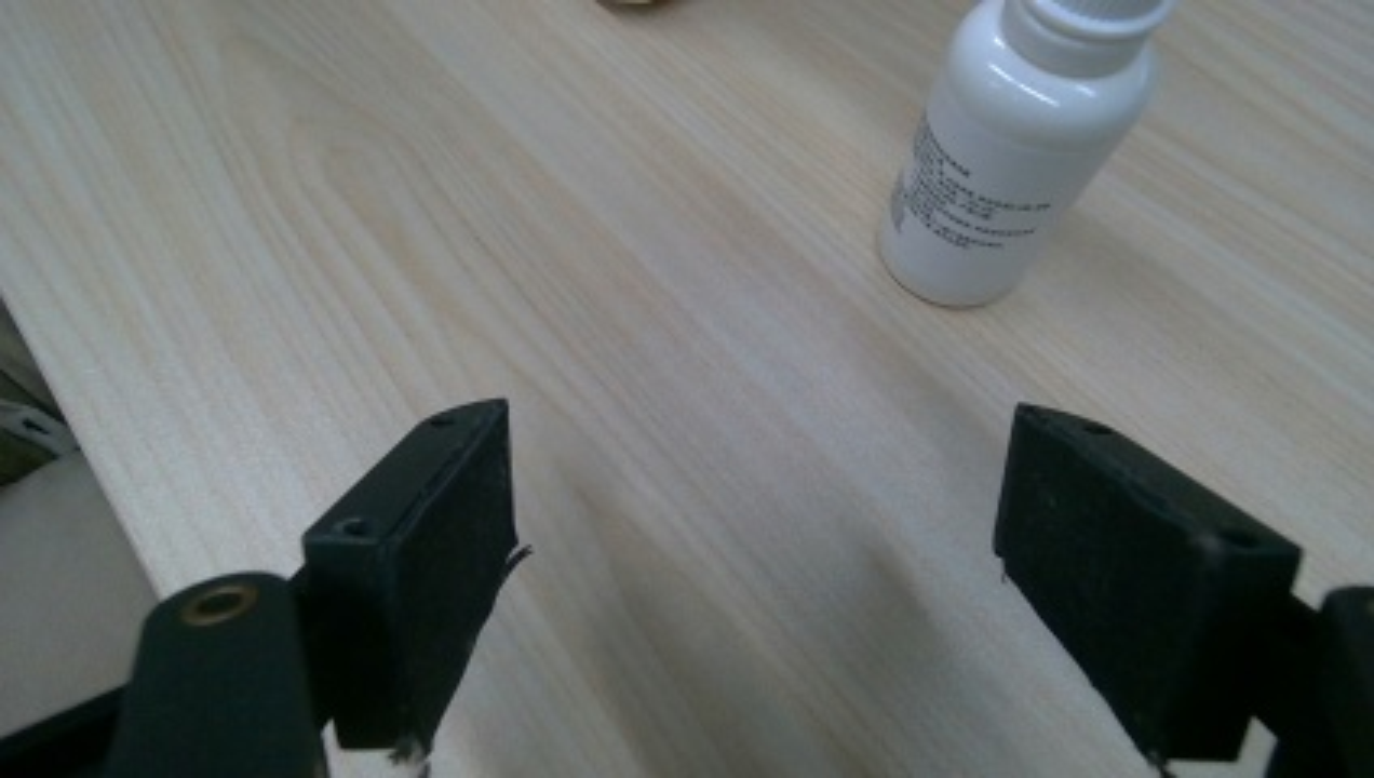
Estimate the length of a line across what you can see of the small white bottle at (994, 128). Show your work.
True size ≈ 2.8 cm
Opposite edges: (927, 101), (1095, 169)
Apparent size = √((1095 − 927)² + (169 − 101)²) = 181 px
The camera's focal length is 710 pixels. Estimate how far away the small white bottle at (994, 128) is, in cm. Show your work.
Distance = focal length × true size / apparent size = 710 × 2.8 / 181 = 11.0 cm
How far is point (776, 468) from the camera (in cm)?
12.9
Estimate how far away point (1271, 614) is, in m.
0.06
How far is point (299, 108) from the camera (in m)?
0.17
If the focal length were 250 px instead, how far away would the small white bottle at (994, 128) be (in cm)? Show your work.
Distance = focal length × true size / apparent size = 250 × 2.8 / 181 = 3.9 cm
